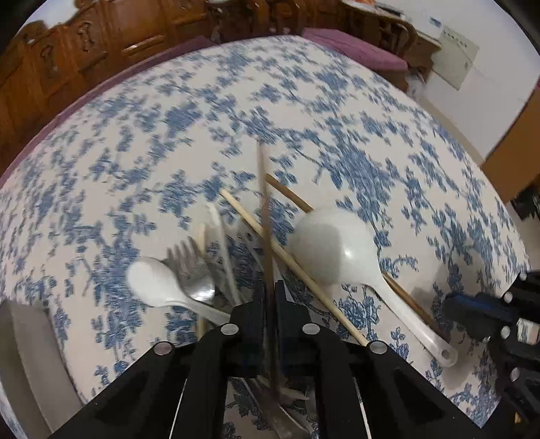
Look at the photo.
### Which is at a greater distance from the camera, the spot at [117, 218] or the spot at [331, 298]?
the spot at [117, 218]

### What's the length of the vector from the spot at [347, 320] to the spot at [319, 71]?
36.2 cm

### hey which is further back, the spot at [319, 71] or the spot at [387, 286]
the spot at [319, 71]

